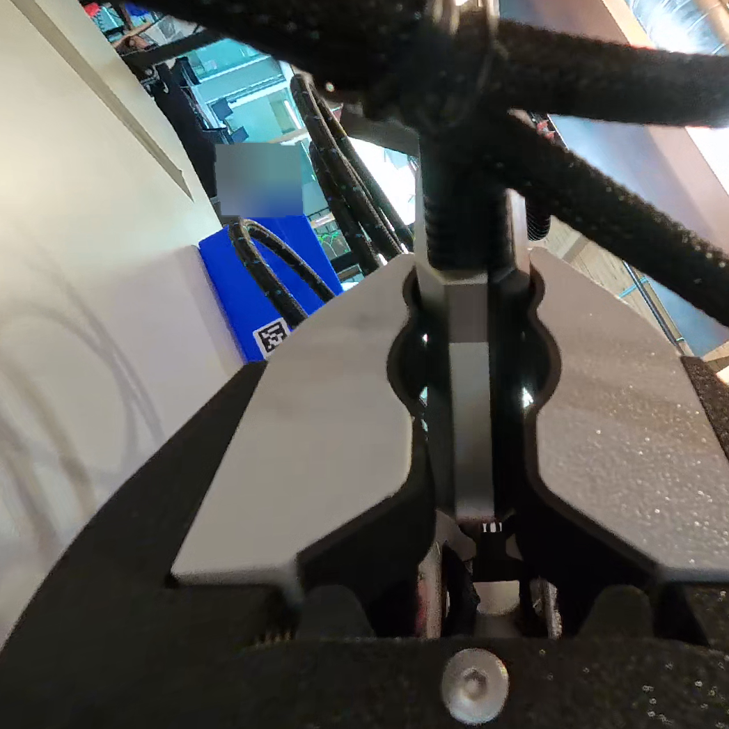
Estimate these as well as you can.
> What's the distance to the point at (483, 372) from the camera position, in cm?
Estimated at 10.3 centimetres.
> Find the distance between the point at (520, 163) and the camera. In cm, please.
It's 7.0 centimetres away.
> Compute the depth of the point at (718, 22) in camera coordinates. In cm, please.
About 153.6 centimetres from the camera.
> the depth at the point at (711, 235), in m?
Maybe 2.063 metres.
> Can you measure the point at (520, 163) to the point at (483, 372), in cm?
About 4.3 centimetres apart.
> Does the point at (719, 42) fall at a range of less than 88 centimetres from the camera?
Nope.
